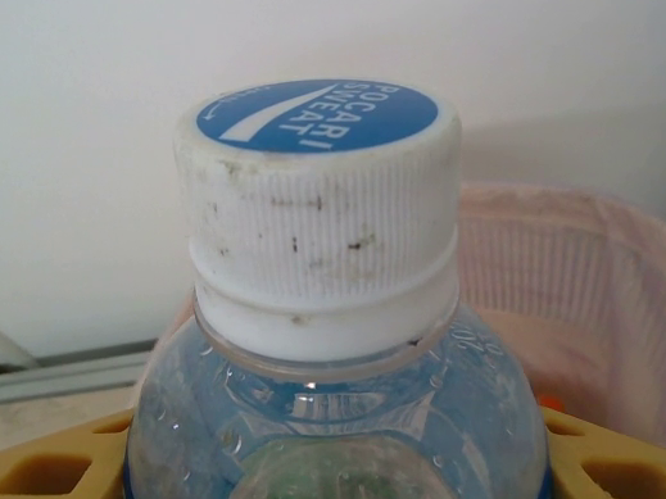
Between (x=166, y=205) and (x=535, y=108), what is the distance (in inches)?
14.80

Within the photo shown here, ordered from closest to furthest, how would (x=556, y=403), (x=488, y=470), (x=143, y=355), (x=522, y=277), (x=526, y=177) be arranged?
(x=488, y=470) < (x=522, y=277) < (x=556, y=403) < (x=526, y=177) < (x=143, y=355)

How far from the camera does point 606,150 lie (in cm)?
47.3

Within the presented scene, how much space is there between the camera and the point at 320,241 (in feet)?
0.178

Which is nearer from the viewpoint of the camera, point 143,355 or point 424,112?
point 424,112

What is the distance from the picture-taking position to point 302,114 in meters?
0.063

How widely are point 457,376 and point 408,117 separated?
3.4 centimetres

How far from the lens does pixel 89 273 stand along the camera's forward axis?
24.68 inches

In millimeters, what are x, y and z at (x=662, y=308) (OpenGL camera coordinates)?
(150, -27, -228)

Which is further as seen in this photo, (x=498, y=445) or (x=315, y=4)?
(x=315, y=4)

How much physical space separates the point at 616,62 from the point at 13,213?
0.607 metres

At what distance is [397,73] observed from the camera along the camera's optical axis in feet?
1.373

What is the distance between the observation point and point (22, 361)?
2.557 feet

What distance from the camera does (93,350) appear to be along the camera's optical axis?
2.511 ft

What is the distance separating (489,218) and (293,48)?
22.8cm

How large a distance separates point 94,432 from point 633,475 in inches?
3.17

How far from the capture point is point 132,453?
0.233 feet

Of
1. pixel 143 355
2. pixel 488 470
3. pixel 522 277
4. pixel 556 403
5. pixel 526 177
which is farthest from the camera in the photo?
pixel 143 355

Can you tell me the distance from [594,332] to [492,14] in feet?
0.809

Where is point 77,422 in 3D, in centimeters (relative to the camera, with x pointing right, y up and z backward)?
(-30.9, -20.9, -61.0)

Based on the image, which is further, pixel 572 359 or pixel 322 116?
pixel 572 359

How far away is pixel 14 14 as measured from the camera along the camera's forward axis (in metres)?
0.385

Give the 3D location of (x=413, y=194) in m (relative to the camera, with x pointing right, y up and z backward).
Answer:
(0.009, 0.006, -0.055)
